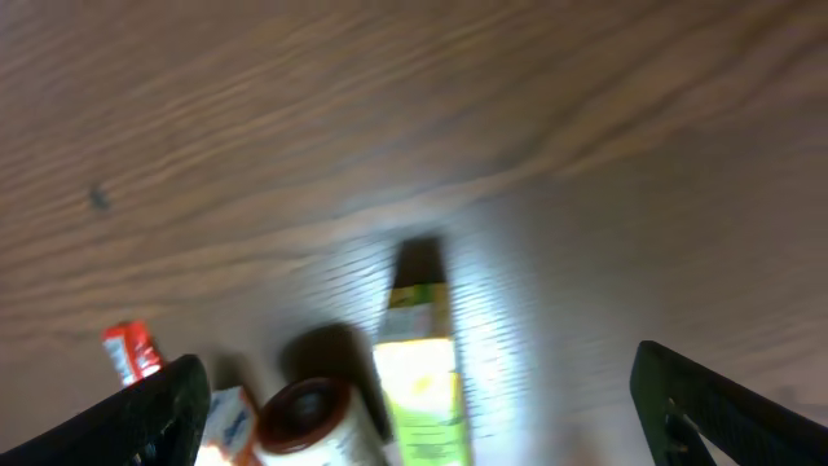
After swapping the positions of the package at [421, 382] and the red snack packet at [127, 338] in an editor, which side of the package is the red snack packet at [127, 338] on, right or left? right
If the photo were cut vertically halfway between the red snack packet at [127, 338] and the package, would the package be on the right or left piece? right
